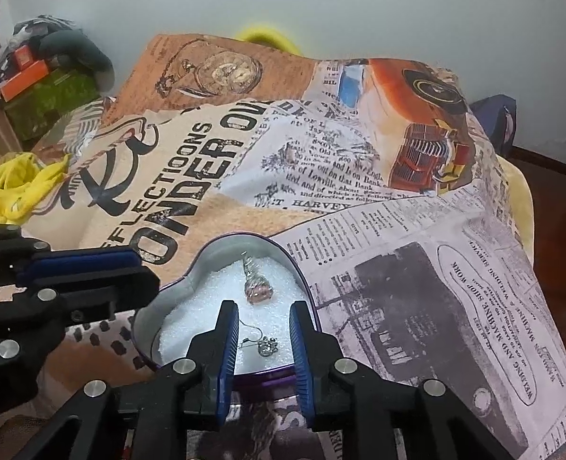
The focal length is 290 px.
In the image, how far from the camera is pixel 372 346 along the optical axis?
152mm

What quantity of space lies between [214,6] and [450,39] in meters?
1.09

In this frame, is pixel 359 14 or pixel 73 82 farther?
pixel 73 82

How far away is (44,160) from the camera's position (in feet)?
2.41

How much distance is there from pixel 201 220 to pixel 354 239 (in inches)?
4.85

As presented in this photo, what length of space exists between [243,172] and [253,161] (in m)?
0.02

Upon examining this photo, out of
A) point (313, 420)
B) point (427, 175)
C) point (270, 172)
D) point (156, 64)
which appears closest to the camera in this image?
point (313, 420)

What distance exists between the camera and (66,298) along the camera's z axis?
8.0cm

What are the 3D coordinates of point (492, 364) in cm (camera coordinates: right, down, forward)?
(13.1, 7.9, 13.0)

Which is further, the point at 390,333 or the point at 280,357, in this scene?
the point at 390,333

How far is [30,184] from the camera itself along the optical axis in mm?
445

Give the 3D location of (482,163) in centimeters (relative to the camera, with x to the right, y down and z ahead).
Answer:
(27.1, -9.0, 32.0)

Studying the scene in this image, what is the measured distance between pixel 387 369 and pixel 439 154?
27.9 cm

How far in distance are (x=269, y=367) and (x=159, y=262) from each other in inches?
5.25

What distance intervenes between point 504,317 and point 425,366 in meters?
0.07

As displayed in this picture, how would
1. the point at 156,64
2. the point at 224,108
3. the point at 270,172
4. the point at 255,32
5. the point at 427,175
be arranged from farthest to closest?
1. the point at 255,32
2. the point at 156,64
3. the point at 224,108
4. the point at 427,175
5. the point at 270,172

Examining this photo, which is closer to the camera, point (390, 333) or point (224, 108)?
point (390, 333)

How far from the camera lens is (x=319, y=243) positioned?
0.695 ft

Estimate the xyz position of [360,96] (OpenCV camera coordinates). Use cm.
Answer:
(15.4, -25.8, 51.1)

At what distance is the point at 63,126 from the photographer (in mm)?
870

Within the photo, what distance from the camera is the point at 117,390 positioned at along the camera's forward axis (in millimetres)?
64

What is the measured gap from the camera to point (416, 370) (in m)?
0.14

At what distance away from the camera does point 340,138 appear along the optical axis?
0.31 meters
